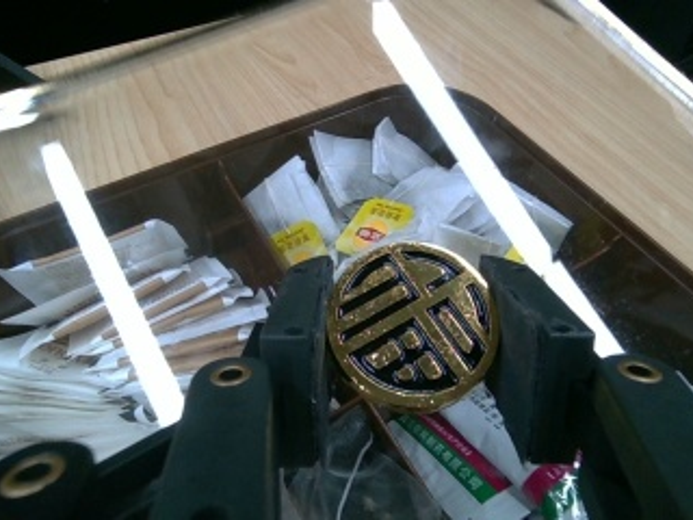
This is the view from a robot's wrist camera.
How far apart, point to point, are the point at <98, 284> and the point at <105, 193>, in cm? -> 3.8 cm.
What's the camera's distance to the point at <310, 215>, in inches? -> 8.3 in.
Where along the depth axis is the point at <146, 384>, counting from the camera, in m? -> 0.161 m.
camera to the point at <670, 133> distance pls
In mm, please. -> 317 mm.
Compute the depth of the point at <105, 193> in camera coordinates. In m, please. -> 0.198 m.
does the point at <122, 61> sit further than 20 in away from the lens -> Nope.
